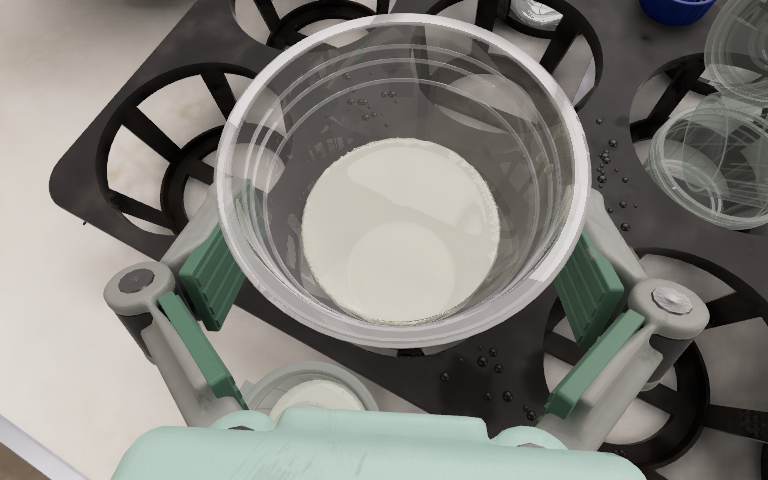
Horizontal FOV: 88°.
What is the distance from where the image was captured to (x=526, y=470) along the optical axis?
0.166 feet

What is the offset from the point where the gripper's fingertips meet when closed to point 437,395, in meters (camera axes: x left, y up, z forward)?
(-0.013, -0.065, 0.004)

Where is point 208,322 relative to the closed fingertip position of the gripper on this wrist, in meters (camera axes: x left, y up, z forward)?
(0.054, -0.033, -0.025)

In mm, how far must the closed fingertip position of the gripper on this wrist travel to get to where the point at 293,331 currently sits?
61

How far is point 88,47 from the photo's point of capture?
0.865 feet

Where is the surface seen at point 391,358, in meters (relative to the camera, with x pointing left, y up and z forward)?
(-0.003, -0.043, 0.144)

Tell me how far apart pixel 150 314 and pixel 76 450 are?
14.7 cm

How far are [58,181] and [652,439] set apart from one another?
28.1 centimetres

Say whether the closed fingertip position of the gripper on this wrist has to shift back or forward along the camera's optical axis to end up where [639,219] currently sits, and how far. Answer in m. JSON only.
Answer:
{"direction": "forward", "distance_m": 0.021}

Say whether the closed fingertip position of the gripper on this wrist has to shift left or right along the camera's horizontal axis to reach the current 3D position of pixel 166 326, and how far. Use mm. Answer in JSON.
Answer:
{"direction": "left", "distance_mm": 52}

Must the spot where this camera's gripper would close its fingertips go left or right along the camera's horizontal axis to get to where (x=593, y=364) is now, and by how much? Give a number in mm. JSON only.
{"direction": "right", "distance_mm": 35}

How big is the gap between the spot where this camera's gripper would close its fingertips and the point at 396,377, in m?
0.06

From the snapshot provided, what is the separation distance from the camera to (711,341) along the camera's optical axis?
0.610ft

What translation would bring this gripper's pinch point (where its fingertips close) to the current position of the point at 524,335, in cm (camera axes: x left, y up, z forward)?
(-4.6, -4.5, 0.9)

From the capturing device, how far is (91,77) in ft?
0.84

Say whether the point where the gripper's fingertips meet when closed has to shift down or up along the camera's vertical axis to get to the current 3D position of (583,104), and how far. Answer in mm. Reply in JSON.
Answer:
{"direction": "up", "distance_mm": 54}

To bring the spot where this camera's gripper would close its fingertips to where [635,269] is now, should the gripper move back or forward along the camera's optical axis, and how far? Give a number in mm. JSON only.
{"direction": "back", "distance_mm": 40}

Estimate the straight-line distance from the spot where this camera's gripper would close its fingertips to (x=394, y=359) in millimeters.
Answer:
54

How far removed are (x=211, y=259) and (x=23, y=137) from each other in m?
0.23

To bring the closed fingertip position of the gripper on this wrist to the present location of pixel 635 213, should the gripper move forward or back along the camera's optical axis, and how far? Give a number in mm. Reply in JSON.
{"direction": "forward", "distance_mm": 22}
